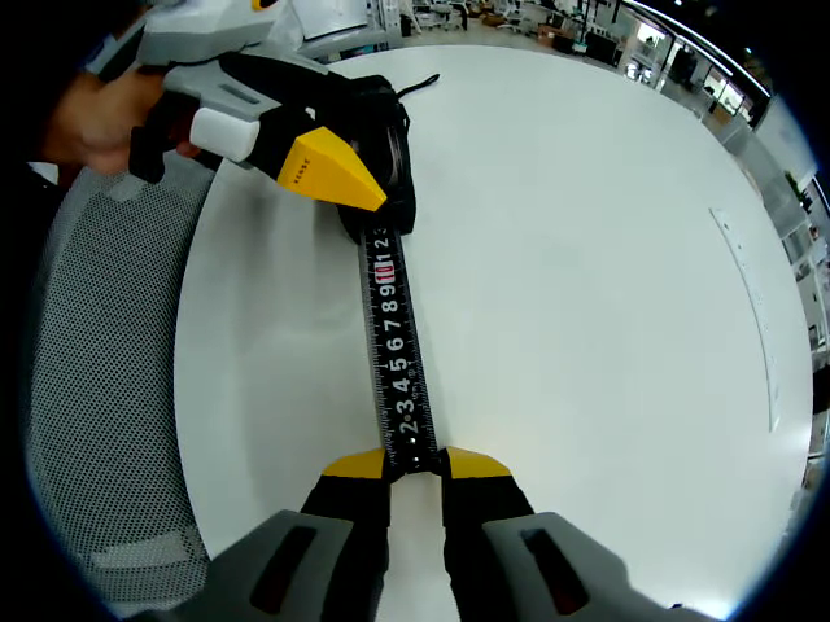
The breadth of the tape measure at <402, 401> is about 2.3 centimetres.
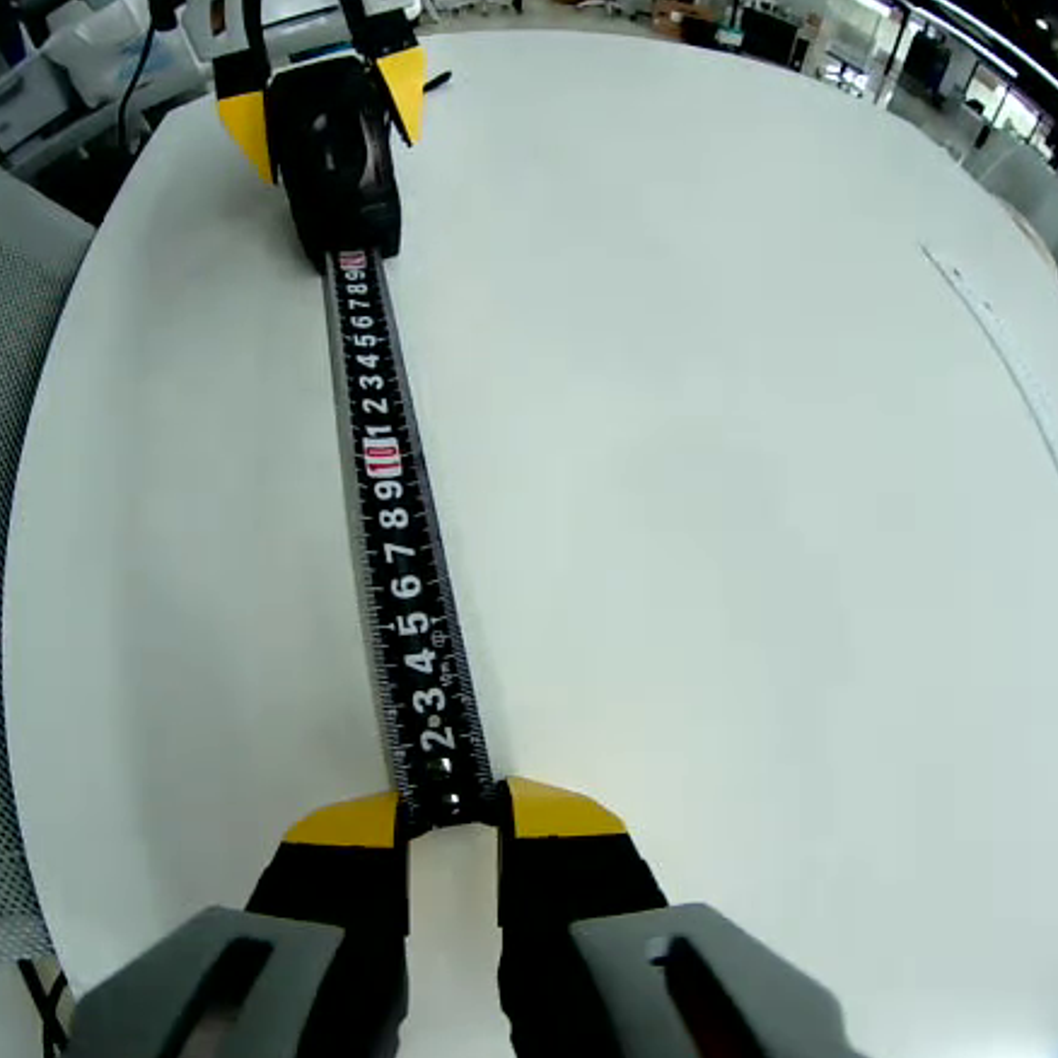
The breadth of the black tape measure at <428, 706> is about 2.3 centimetres.
